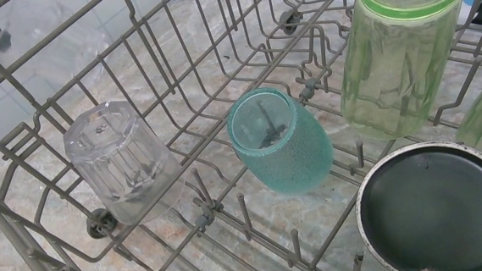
Question: Of the two ends of the x-interval covering the teal cup and the black mug, which, right or left, is set by the teal cup?
Answer: Left.

Question: Gust hitting the green tumbler on its outward-facing side: would it move left or right in the photo?
Answer: Left.

Question: If this photo is mirrored horizontally, which side of the black mug will the teal cup be on, left or right?
Answer: Right.

Question: If the image were mirrored left to right before planning, on which side, right or left, would the green tumbler appear?
Answer: Left.

